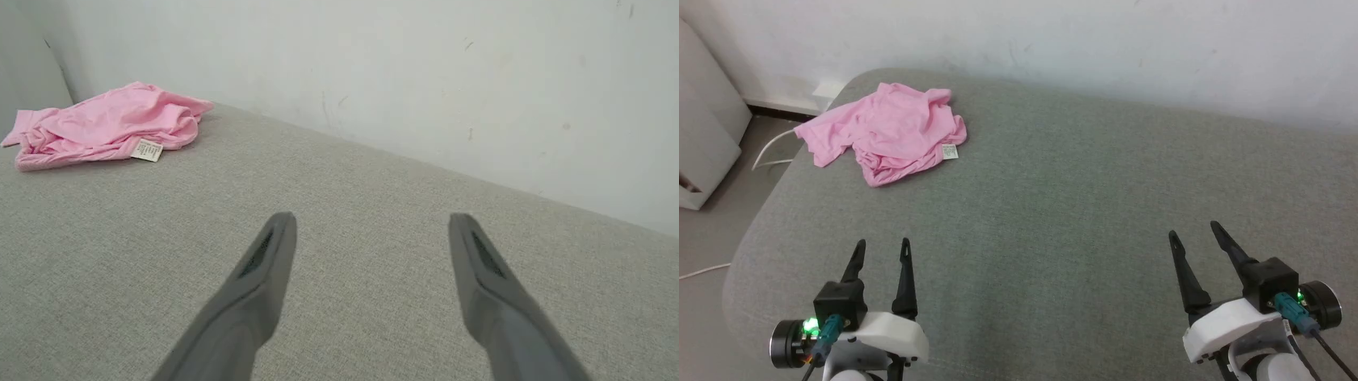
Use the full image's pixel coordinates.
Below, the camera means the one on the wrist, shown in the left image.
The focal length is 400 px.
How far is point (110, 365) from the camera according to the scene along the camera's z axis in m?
0.253

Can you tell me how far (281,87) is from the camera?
2.421 ft

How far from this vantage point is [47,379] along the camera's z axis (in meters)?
0.251

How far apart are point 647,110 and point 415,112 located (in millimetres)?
308

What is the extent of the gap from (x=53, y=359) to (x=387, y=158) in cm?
35.6

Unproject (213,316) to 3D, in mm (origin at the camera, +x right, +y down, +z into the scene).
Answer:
(-24, 24, 79)

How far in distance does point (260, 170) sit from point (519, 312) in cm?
37.9

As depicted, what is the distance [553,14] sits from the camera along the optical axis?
451mm

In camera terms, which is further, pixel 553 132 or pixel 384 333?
pixel 553 132

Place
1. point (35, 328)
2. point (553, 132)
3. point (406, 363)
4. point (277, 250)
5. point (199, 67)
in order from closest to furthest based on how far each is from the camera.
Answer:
1. point (277, 250)
2. point (406, 363)
3. point (35, 328)
4. point (553, 132)
5. point (199, 67)

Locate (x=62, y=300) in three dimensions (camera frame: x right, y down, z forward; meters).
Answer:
(-0.192, 0.076, 0.292)

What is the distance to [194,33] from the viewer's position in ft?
2.569

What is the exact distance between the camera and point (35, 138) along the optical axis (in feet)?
1.478

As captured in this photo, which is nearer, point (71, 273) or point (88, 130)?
point (71, 273)

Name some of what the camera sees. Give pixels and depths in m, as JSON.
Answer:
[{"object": "garment", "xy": [103, 123], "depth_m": 0.474}]

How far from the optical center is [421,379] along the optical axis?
0.234 meters

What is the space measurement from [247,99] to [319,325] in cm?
62.0

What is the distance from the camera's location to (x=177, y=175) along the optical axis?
41.8cm
